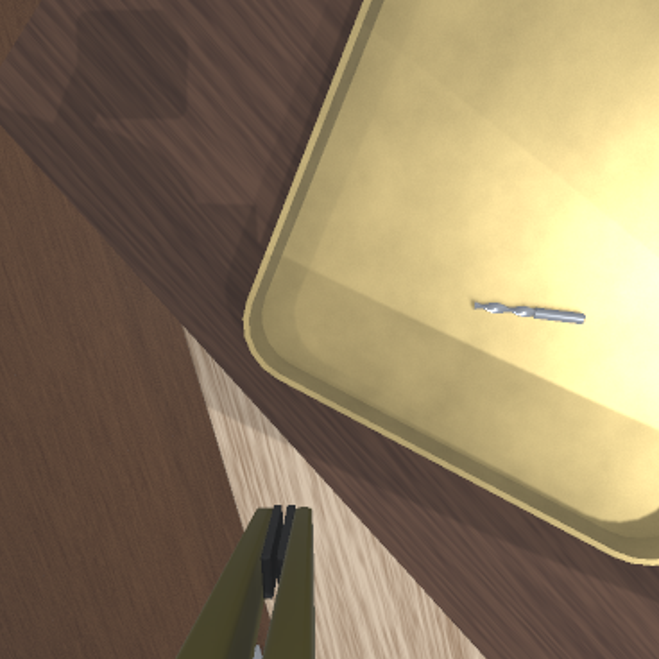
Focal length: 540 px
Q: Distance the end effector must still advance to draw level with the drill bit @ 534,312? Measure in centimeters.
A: I'd say 21.1cm.
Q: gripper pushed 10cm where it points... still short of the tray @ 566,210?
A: yes
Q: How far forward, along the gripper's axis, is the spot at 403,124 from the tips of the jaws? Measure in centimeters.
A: Looks like 23.5cm.
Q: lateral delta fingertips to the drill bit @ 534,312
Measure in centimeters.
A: That's 11.4cm right.
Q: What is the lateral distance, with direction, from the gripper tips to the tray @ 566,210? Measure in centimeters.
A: 12.7cm right, more or less.
